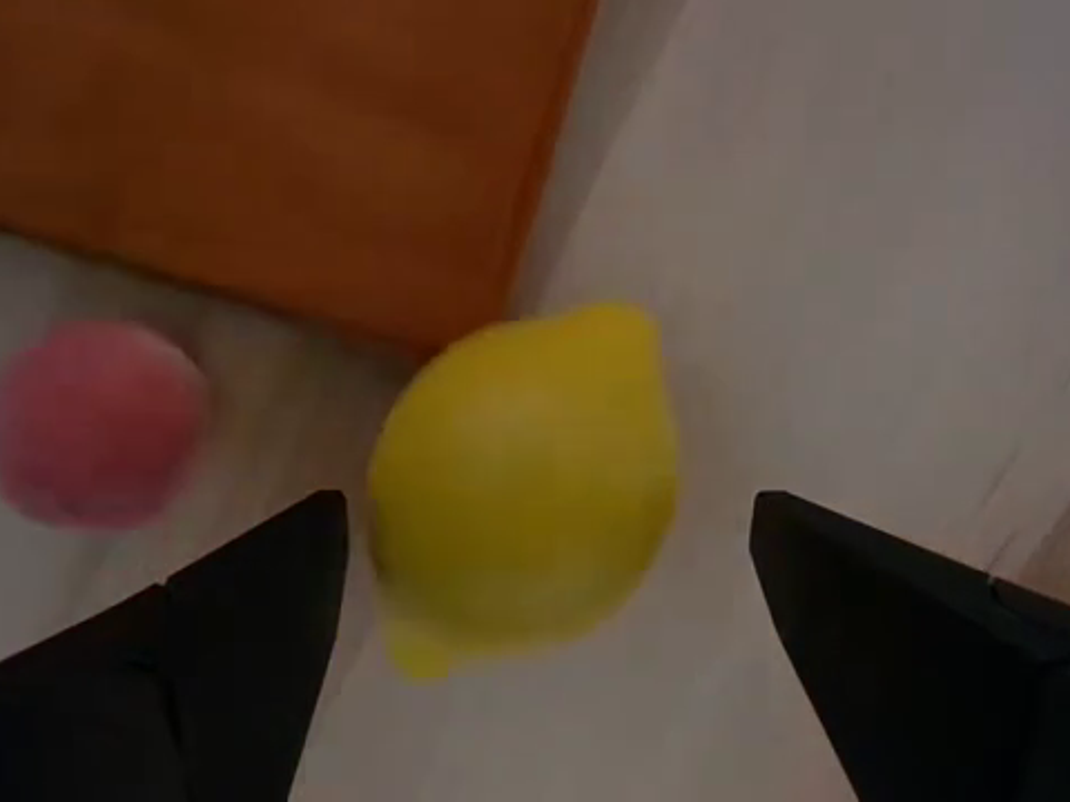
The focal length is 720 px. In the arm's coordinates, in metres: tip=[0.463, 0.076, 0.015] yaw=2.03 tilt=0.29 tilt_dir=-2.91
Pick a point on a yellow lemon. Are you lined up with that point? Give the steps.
Yellow lemon: at (524, 484)
Where the gripper would land: (555, 533)
Error right in the picture: about -0.007 m
Error up in the picture: about 0.011 m
Picture right, in the arm's axes = (cos(yaw), sin(yaw)) = (cos(2.03), sin(2.03)) = (-0.443, 0.896)
Picture up, in the arm's axes = (-sin(yaw), cos(yaw)) = (-0.896, -0.443)
Move = error right * picture right + error up * picture up = -0.007 * (-0.443, 0.896) + 0.011 * (-0.896, -0.443) = (-0.007, -0.011) m
New position = tip + move = (0.463, 0.076) + (-0.007, -0.011) = (0.456, 0.065) m
Length of the move = sqrt((-0.007)^2 + (-0.011)^2) = 0.013 m
Lined up (within 0.02 m)? 0.013 < 0.02, so yes
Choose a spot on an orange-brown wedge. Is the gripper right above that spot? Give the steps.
Orange-brown wedge: at (217, 134)
Where the gripper would land: (555, 533)
Error right in the picture: about -0.049 m
Error up in the picture: about 0.059 m
Picture right, in the arm's axes = (cos(yaw), sin(yaw)) = (cos(2.03), sin(2.03)) = (-0.443, 0.896)
Picture up, in the arm's axes = (-sin(yaw), cos(yaw)) = (-0.896, -0.443)
Move = error right * picture right + error up * picture up = -0.049 * (-0.443, 0.896) + 0.059 * (-0.896, -0.443) = (-0.031, -0.070) m
New position = tip + move = (0.463, 0.076) + (-0.031, -0.070) = (0.432, 0.006) m
Length of the move = sqrt((-0.031)^2 + (-0.070)^2) = 0.077 m
Lined up (within 0.02 m)? 0.077 >= 0.02, so no
